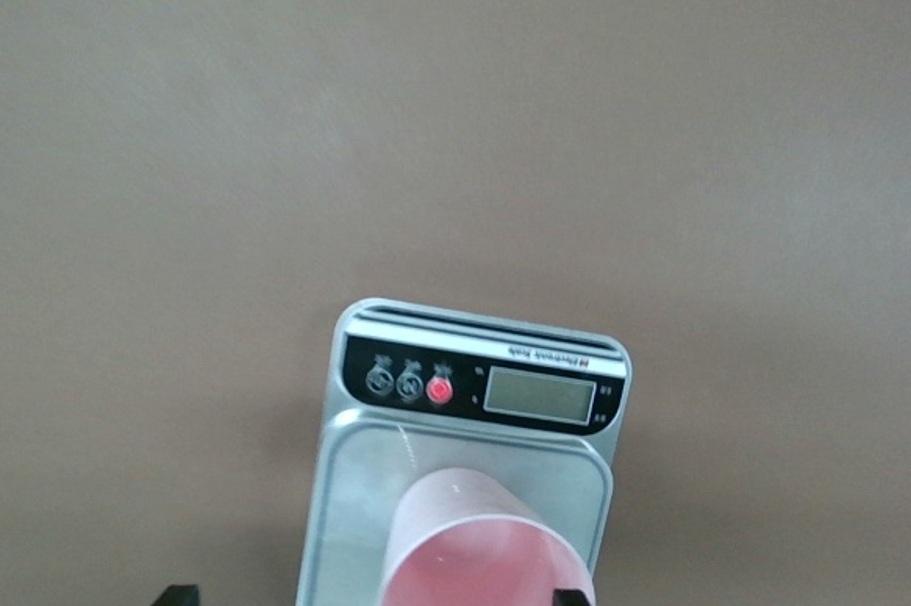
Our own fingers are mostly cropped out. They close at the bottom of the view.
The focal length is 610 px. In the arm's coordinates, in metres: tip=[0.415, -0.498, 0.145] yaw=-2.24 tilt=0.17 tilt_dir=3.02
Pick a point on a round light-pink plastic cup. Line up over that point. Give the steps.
Round light-pink plastic cup: at (475, 566)
Where the gripper would land: (369, 446)
Gap right in the image ≈ 0.049 m
Gap up in the image ≈ -0.061 m
Image right, in the arm's axes = (cos(yaw), sin(yaw)) = (cos(-2.24), sin(-2.24)) = (-0.620, -0.784)
Image up, in the arm's axes = (-sin(yaw), cos(yaw)) = (0.784, -0.620)
Move = gap right × image right + gap up × image up = 0.049 × (-0.620, -0.784) + (-0.061) × (0.784, -0.620) = (-0.078, -0.001) m
New position = tip + move = (0.415, -0.498) + (-0.078, -0.001) = (0.337, -0.499) m
Distance to move = √((-0.078)² + (-0.001)²) = 0.078 m
Already lined up (within 0.02 m)? 0.078 ≥ 0.02, so no
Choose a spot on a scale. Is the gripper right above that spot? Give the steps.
Scale: at (436, 389)
Where the gripper would land: (369, 446)
Gap right in the image ≈ 0.033 m
Gap up in the image ≈ 0.024 m
Image right, in the arm's axes = (cos(yaw), sin(yaw)) = (cos(-2.24), sin(-2.24)) = (-0.620, -0.784)
Image up, in the arm's axes = (-sin(yaw), cos(yaw)) = (0.784, -0.620)
Move = gap right × image right + gap up × image up = 0.033 × (-0.620, -0.784) + 0.024 × (0.784, -0.620) = (-0.002, -0.041) m
New position = tip + move = (0.415, -0.498) + (-0.002, -0.041) = (0.413, -0.539) m
Distance to move = √((-0.002)² + (-0.041)²) = 0.041 m
Lined up (within 0.02 m)? 0.041 ≥ 0.02, so no
